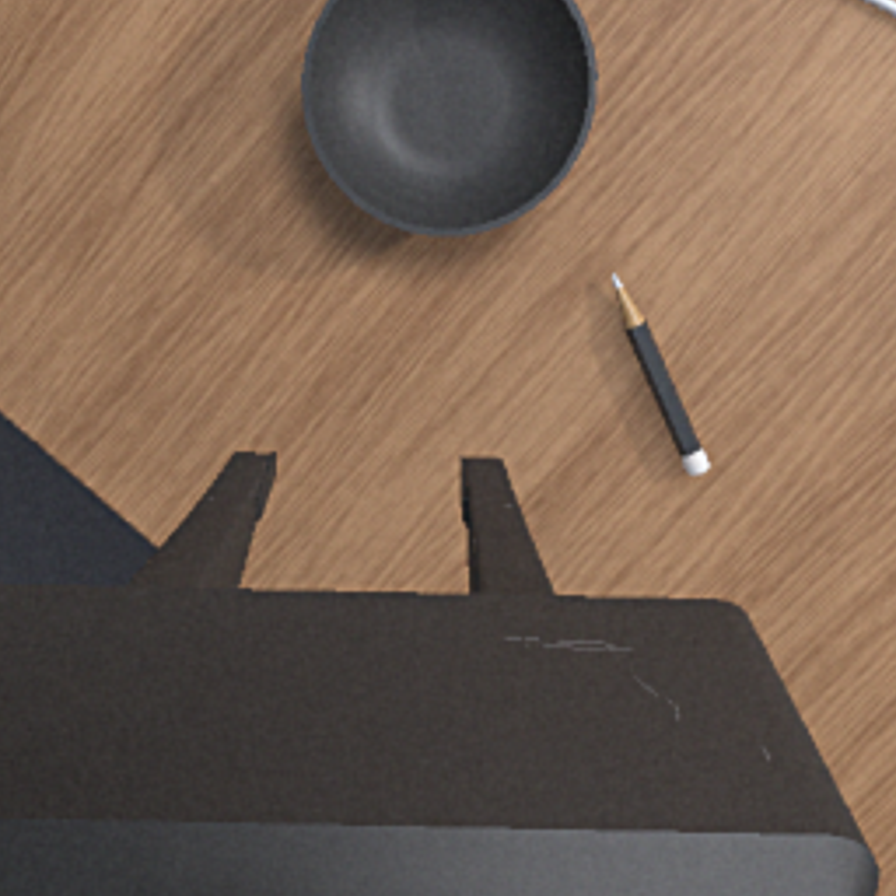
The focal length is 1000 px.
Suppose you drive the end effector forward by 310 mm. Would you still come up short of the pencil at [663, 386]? No
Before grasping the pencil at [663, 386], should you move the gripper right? Yes
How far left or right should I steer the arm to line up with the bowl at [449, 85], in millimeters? right by 18
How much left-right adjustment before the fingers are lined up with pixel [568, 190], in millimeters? right by 67
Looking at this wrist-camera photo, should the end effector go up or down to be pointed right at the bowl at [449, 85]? up
